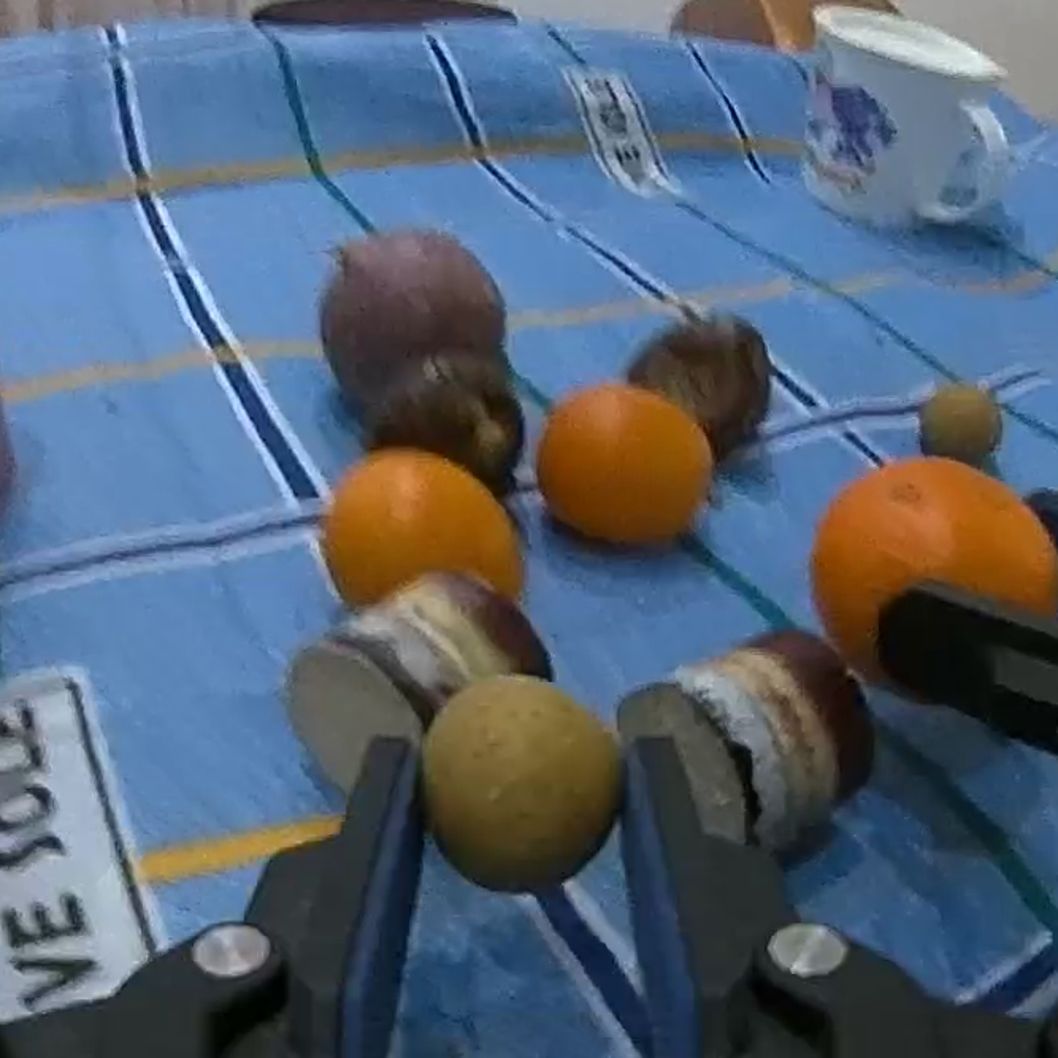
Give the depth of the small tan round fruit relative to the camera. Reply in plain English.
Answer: About 0.108 m from the camera.
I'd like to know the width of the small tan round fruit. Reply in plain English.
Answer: It measures about 0.023 m.
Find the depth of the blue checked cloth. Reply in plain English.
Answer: Somewhere near 0.394 m.
